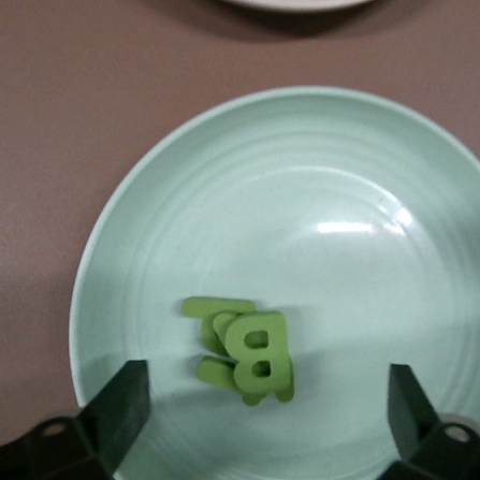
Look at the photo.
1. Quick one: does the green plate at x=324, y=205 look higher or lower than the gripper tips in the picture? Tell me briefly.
The green plate at x=324, y=205 is higher in the picture.
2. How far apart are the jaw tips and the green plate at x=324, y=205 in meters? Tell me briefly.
The gap is 0.082 m.
